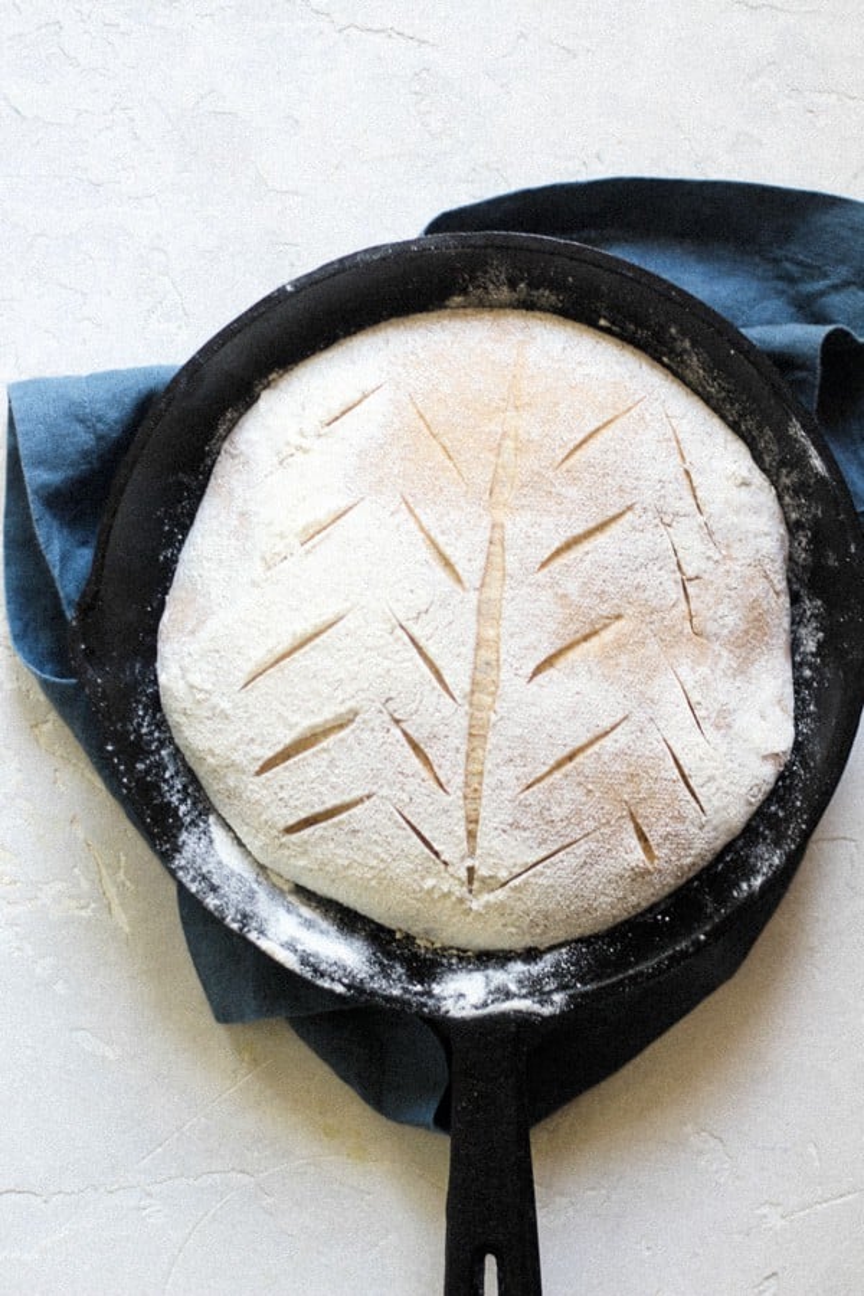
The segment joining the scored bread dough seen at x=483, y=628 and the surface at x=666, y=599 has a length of 67 mm.
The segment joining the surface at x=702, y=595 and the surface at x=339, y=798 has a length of 149 mm.
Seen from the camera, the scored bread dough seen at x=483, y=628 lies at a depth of 753 mm.
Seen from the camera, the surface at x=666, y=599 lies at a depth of 758 mm.
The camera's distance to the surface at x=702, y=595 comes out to 762 mm.
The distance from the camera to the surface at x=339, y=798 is 756 mm.
